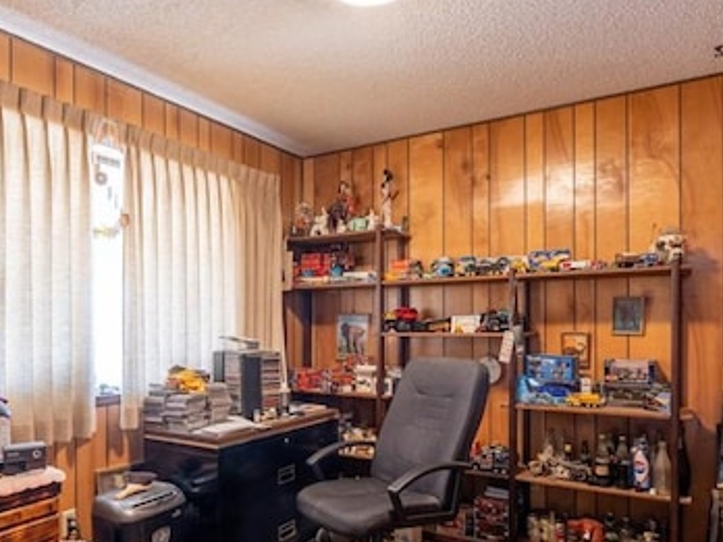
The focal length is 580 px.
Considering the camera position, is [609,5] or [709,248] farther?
[709,248]

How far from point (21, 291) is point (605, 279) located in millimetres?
2964

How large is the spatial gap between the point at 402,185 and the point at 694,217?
1.65 m

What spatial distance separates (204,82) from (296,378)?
1.97 m

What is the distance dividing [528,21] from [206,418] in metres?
2.28

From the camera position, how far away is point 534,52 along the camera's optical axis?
2.91m

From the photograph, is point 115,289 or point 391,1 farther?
point 115,289

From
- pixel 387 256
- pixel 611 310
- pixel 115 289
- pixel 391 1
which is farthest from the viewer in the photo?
pixel 387 256

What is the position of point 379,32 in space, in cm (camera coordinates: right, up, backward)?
(5, 100, -261)

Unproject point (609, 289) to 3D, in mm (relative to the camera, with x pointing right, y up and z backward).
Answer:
(1333, -123, -3406)

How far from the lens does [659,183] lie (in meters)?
3.37

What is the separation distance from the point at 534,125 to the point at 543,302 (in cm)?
104

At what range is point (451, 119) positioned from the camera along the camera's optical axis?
12.3 ft

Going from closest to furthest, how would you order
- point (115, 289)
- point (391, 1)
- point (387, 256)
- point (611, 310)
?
point (391, 1)
point (115, 289)
point (611, 310)
point (387, 256)

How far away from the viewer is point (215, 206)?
3.40 m

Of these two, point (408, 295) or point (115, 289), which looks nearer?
point (115, 289)

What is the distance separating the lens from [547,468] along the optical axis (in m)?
3.26

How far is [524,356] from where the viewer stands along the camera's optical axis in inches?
134

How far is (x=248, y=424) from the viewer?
9.34 feet

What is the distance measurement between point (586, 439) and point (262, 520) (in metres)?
1.86

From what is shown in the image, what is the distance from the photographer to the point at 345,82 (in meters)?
3.13

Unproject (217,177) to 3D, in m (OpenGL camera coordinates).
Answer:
(-0.88, 0.55, -3.43)

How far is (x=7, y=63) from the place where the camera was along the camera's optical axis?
2.34 meters
